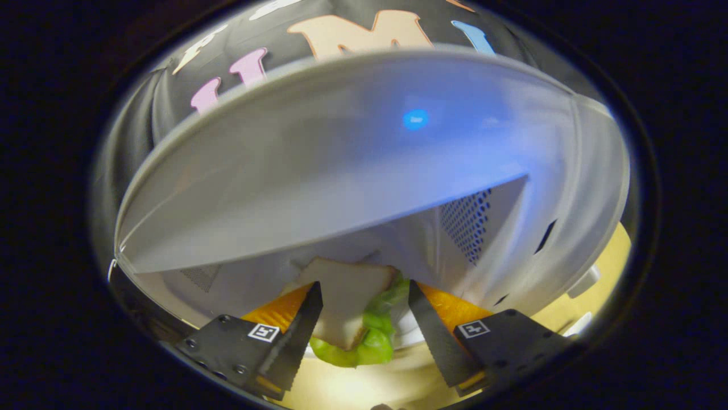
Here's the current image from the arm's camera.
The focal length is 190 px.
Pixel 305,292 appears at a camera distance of 12 cm.
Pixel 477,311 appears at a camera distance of 8 cm.
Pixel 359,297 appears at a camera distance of 16 cm.
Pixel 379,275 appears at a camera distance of 18 cm.
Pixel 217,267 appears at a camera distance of 20 cm.
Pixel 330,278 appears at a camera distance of 19 cm.
